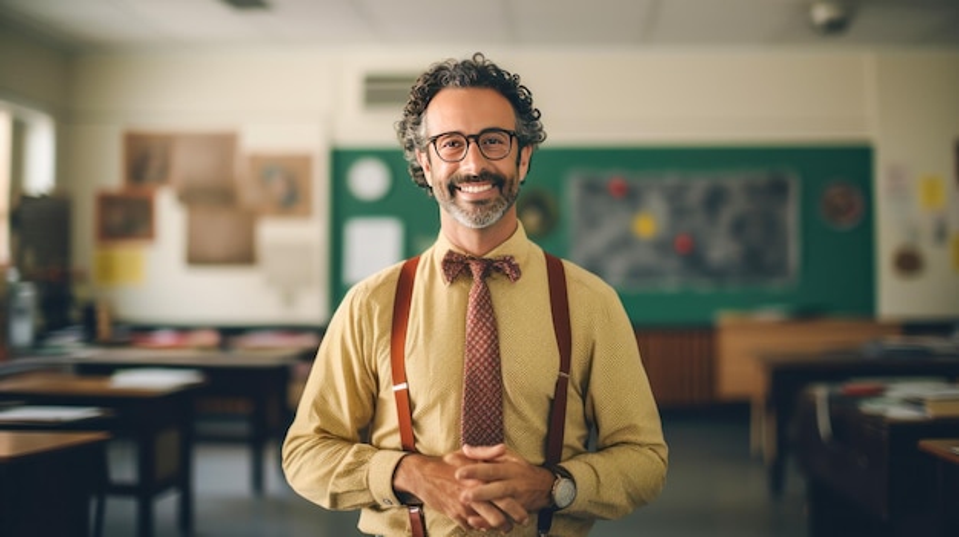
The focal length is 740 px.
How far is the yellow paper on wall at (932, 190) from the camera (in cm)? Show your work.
Edge pixels: (932, 175), (932, 210)
Actual size ≈ 28.8 cm
Size in pixels = 210 − 175 = 35 px
Distance from the camera = focal length × actual size ÷ size in pixels = 740 × 28.8 ÷ 35 = 608.9 cm
